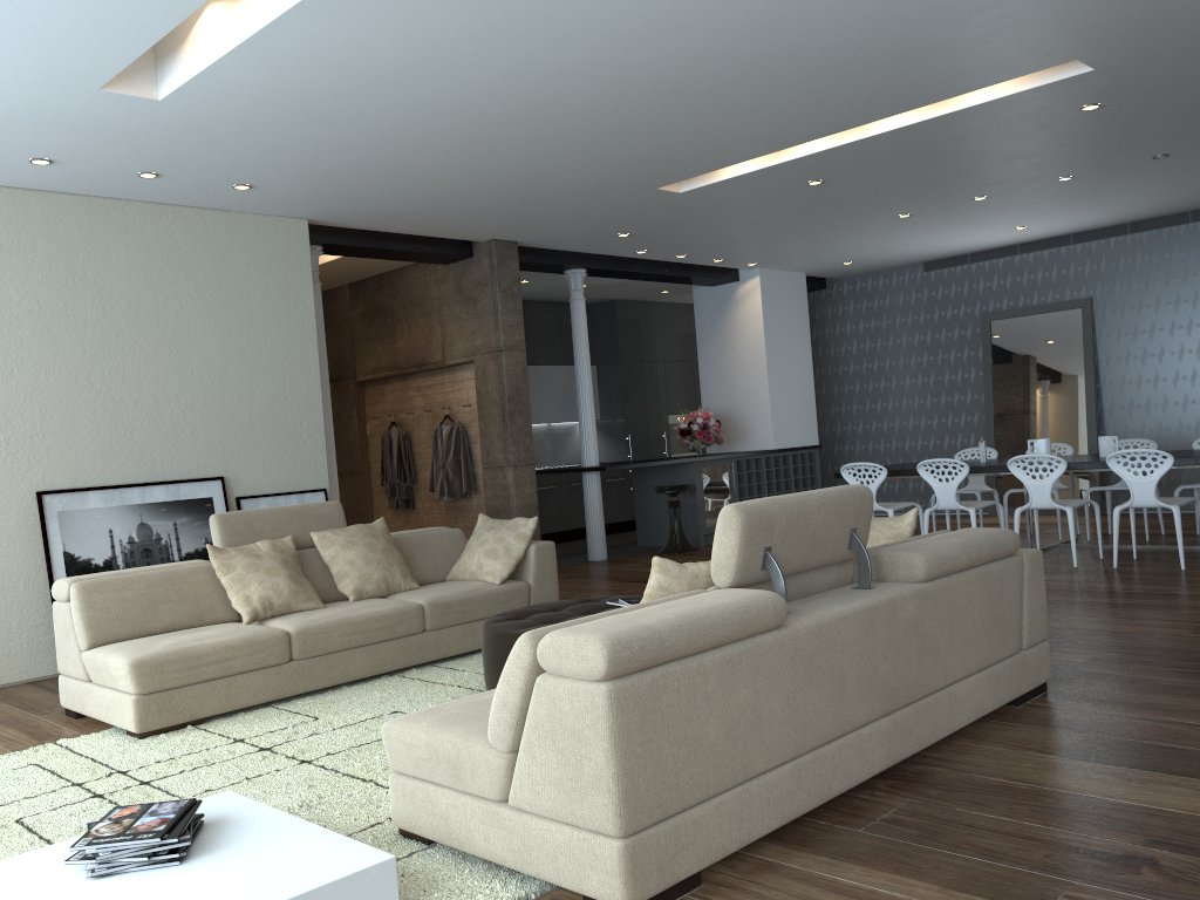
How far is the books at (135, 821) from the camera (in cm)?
273.4
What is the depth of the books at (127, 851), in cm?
273.4
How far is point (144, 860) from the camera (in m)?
2.729
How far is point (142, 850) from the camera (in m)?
2.729
